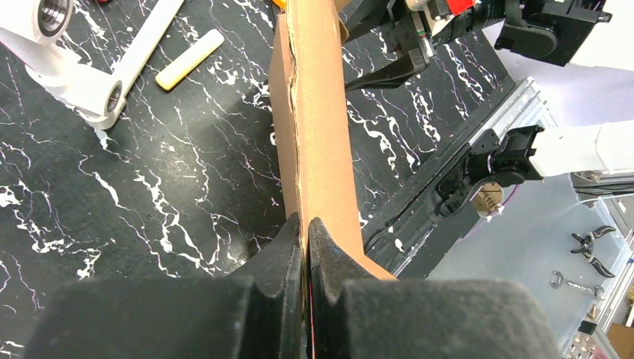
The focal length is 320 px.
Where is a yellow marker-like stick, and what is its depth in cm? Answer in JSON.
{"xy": [190, 59], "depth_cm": 45.2}
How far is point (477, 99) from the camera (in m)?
0.676
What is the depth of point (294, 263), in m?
0.089
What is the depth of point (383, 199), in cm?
56.8
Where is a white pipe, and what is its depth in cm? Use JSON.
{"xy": [591, 147], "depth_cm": 44.0}
